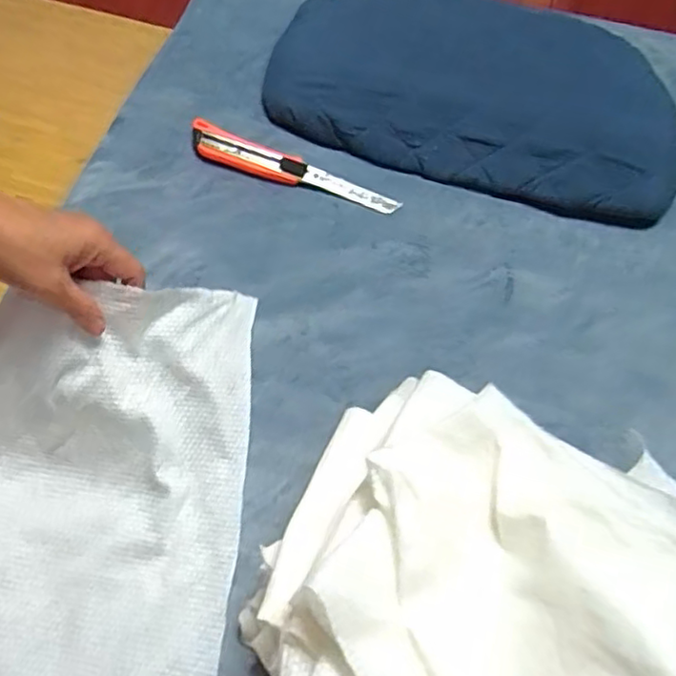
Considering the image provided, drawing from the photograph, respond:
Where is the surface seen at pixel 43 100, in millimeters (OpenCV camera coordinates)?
(-687, -554, 1418)

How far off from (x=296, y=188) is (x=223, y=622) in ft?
1.266

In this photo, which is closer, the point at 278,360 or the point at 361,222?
the point at 278,360

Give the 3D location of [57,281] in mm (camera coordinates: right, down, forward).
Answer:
(-187, -38, 418)

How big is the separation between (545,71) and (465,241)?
192 mm

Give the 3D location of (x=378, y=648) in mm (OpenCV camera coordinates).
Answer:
(20, 160, 356)

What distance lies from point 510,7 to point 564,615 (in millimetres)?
605

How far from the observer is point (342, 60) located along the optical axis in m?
0.647

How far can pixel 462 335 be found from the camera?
1.893 feet

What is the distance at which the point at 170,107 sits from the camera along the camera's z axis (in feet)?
2.167

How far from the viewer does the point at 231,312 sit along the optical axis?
0.541 metres

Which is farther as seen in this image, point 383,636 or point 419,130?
point 419,130

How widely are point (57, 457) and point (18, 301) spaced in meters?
0.131

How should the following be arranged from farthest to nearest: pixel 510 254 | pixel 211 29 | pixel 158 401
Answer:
1. pixel 211 29
2. pixel 510 254
3. pixel 158 401

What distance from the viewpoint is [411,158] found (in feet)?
2.105

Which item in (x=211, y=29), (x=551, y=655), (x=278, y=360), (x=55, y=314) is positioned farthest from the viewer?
(x=211, y=29)

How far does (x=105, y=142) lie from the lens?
25.88 inches

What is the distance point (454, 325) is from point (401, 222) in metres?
0.118

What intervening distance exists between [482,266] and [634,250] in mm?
144

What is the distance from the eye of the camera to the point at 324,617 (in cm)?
34.7

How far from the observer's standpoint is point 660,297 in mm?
610

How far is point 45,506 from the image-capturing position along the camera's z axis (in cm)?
49.6

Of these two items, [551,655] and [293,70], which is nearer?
[551,655]
